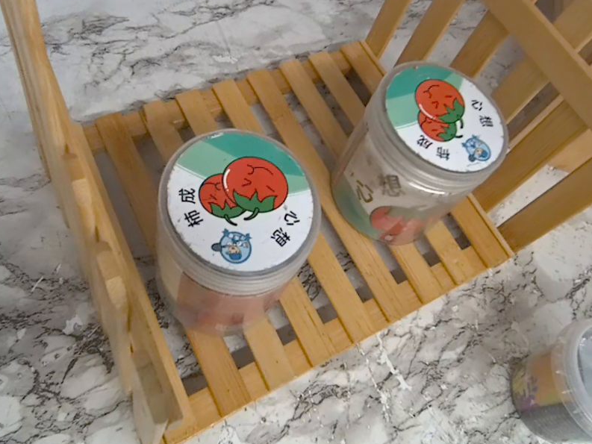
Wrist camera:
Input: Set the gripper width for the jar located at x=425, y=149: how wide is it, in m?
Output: 0.073 m
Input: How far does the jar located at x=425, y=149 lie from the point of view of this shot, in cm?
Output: 28.6 cm
